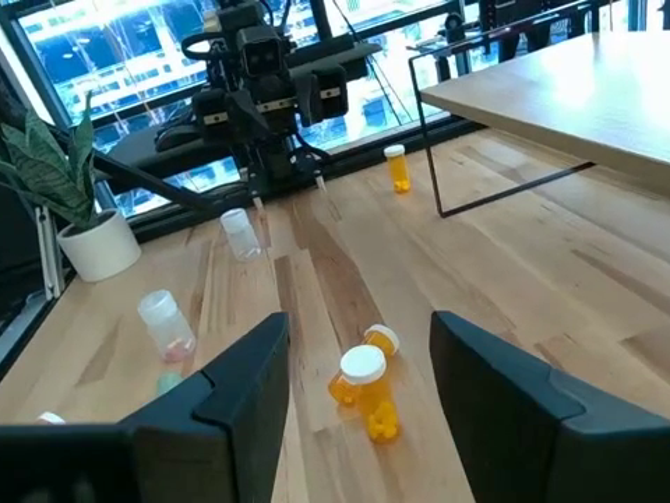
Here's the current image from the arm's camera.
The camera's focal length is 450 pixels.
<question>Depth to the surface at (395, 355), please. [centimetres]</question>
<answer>35.3 centimeters</answer>
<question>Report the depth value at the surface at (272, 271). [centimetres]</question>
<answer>53.1 centimeters</answer>
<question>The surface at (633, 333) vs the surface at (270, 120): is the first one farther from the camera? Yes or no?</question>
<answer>no</answer>
